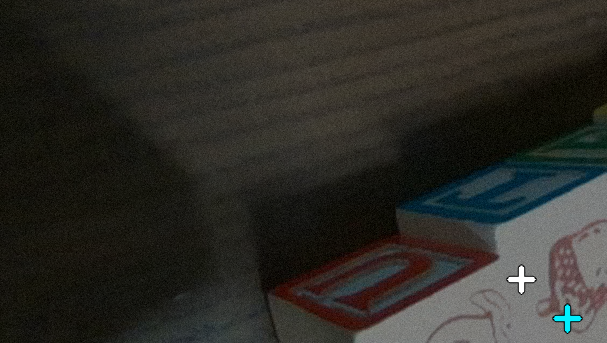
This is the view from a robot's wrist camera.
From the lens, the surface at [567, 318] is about 12 centimeters away.
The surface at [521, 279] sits 11 centimeters from the camera.
